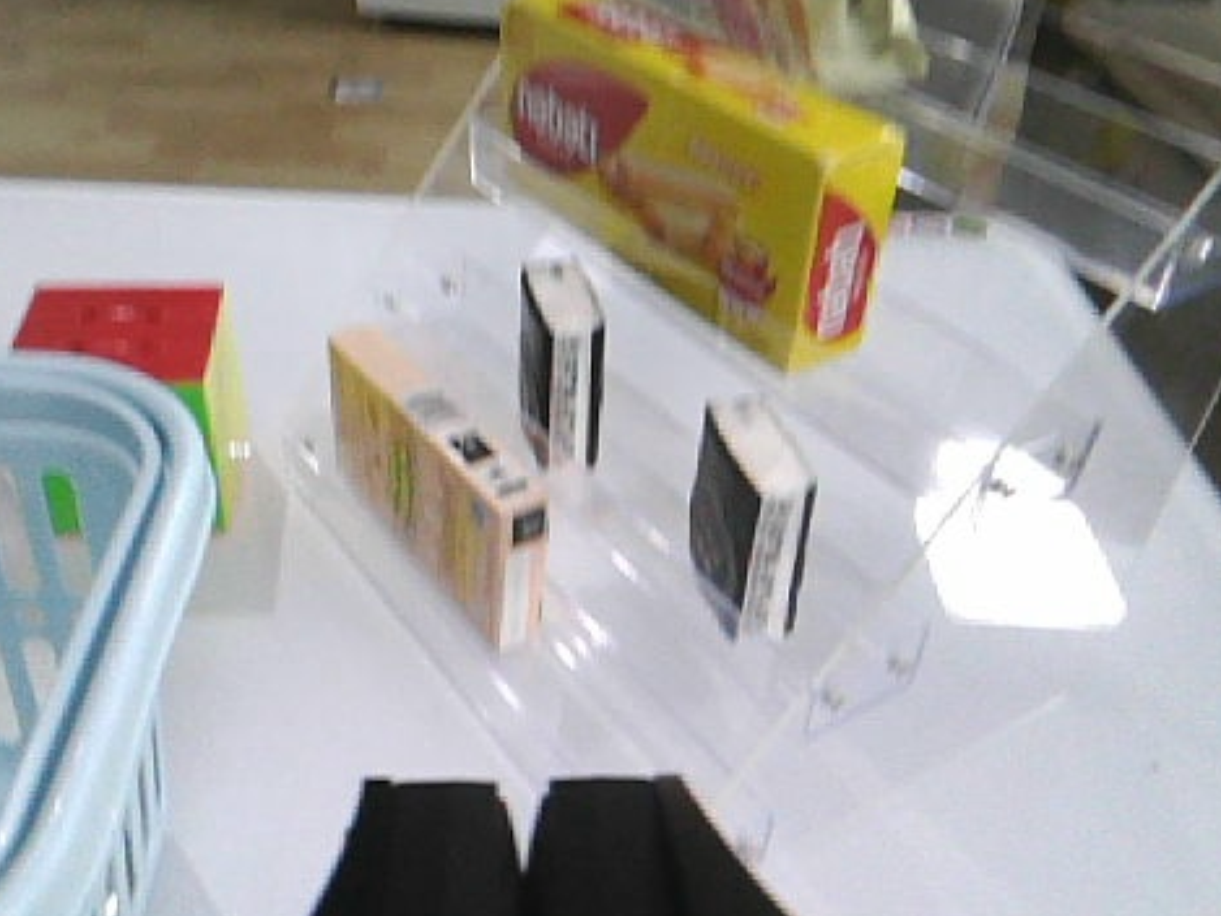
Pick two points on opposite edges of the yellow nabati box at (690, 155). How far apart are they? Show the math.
Actual size: about 8.7 cm
Edge pixels: (638, 266), (740, 52)
Apparent size = sqrt((740 - 638)^2 + (266 - 52)^2) = 237 px
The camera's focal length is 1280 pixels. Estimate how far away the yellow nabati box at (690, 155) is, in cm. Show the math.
Distance from the camera = focal length * actual size / apparent size = 1280 * 8.7 / 237 = 47.0 cm
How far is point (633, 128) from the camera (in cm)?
48.9
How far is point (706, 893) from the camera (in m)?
0.09
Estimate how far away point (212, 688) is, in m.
0.54
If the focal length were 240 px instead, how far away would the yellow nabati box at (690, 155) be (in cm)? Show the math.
Distance from the camera = focal length * actual size / apparent size = 240 * 8.7 / 237 = 8.8 cm
